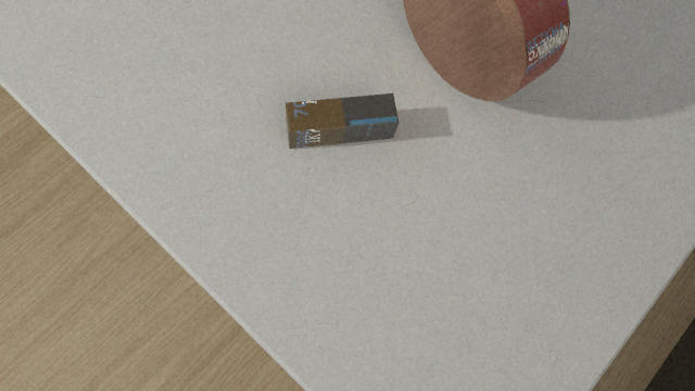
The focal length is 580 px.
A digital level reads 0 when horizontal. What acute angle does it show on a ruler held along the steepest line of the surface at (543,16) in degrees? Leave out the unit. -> 44
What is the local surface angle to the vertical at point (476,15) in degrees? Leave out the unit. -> 0
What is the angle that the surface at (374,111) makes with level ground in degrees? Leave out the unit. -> 0
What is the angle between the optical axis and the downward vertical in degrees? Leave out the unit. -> 19
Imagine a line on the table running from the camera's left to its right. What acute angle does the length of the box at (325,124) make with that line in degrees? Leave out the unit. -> 8
